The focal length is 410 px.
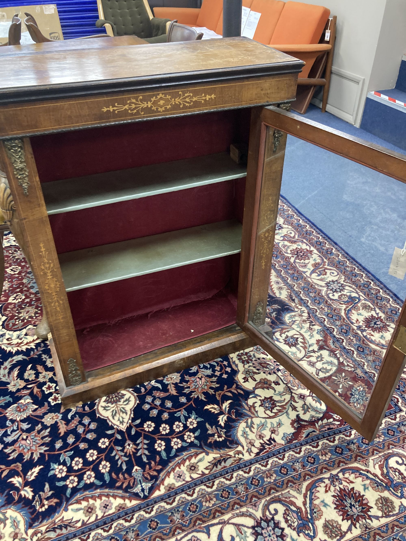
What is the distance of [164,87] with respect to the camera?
125cm

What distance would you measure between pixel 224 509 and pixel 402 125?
12.0ft

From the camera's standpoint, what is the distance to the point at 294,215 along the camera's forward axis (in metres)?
3.07

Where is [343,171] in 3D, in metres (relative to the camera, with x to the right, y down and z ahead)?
(1.21, -0.85, 3.52)

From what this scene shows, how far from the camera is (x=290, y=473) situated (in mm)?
1509

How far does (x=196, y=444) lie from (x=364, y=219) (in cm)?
201

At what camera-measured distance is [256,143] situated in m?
1.50

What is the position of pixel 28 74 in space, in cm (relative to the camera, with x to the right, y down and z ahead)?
(-52, -58, 121)

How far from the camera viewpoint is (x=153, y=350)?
189cm

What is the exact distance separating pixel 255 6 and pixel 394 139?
293cm

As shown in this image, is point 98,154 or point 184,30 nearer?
point 98,154

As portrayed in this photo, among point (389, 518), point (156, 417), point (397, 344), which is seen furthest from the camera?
point (156, 417)

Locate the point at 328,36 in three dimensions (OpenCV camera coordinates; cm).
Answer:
(133, -248, 431)

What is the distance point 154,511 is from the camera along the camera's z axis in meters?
1.41

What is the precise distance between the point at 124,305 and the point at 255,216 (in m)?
0.81

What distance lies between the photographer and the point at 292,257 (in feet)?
8.63

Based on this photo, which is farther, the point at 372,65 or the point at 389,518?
the point at 372,65

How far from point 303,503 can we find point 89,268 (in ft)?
3.85

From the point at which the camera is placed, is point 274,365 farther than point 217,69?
Yes

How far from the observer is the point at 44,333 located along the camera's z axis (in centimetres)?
204

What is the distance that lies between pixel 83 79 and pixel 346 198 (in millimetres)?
2423

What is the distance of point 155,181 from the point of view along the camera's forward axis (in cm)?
156

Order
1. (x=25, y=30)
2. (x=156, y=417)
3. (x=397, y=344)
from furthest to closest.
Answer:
(x=25, y=30), (x=156, y=417), (x=397, y=344)
